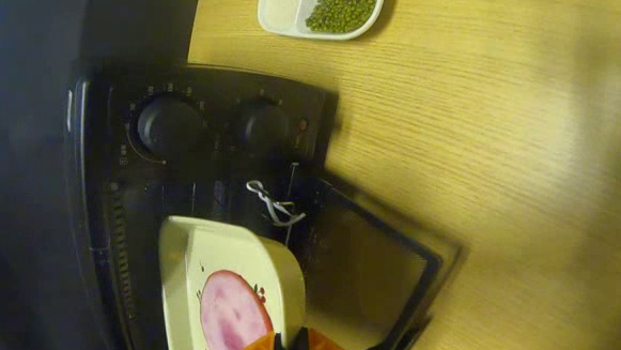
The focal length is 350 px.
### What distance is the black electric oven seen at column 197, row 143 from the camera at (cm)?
around 20.0 centimeters

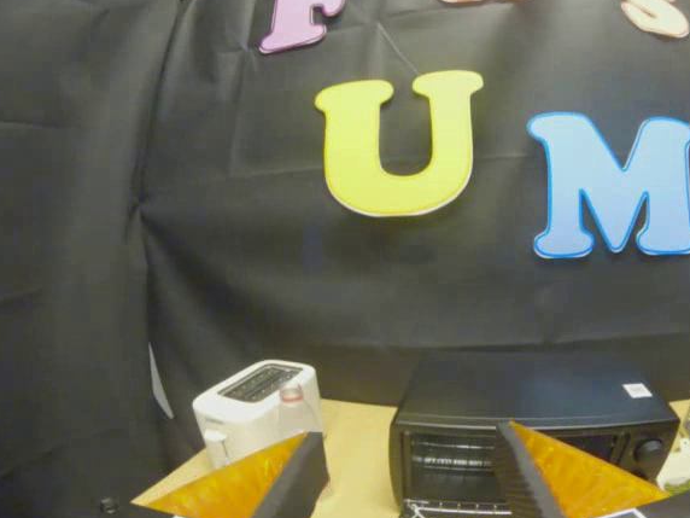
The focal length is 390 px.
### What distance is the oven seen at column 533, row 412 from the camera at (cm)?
around 37.7 centimeters

